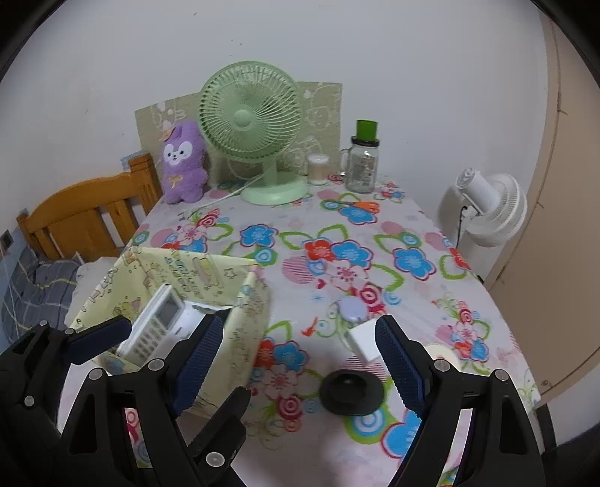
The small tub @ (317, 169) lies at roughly 579 mm from the camera.
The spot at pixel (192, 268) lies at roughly 252 mm from the camera.
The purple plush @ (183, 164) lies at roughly 497 mm from the camera.
